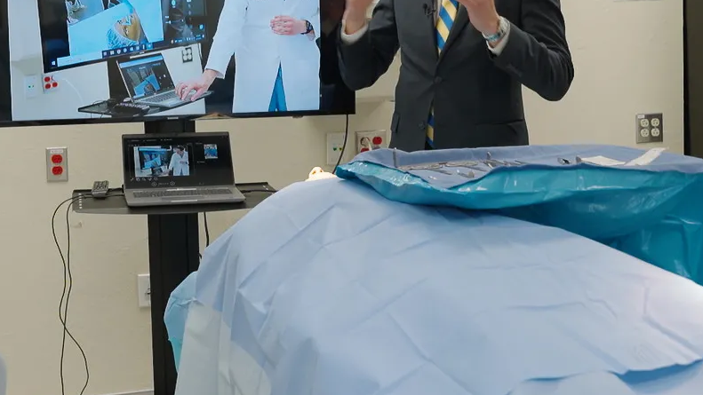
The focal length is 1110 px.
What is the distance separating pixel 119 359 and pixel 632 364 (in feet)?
9.18

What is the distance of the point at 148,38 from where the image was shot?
2862mm

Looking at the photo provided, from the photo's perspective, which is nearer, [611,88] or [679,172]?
[679,172]

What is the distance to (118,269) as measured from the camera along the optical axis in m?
3.58

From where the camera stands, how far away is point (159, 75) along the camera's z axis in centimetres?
288

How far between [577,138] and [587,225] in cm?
228

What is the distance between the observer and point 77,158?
11.4ft

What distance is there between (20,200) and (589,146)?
7.05ft

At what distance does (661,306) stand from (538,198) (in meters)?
0.37

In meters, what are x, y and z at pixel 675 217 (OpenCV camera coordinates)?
(0.47, 0.03, 1.61)

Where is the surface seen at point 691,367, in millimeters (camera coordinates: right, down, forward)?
(316, 157, 1050)

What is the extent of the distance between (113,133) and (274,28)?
2.63 feet

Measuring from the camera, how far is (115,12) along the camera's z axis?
111 inches

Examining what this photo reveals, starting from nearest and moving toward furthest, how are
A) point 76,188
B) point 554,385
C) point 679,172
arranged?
point 554,385 → point 679,172 → point 76,188

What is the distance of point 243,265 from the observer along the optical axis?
1665 mm

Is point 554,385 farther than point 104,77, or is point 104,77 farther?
point 104,77

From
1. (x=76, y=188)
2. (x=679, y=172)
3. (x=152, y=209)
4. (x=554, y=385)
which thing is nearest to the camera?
(x=554, y=385)

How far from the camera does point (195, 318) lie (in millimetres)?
1853

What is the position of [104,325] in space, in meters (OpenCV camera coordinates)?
(-0.78, 0.40, 3.59)

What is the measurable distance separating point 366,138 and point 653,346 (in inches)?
103

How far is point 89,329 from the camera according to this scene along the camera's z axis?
3582 millimetres

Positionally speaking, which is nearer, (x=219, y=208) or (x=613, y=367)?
(x=613, y=367)

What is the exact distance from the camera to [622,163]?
5.22 feet
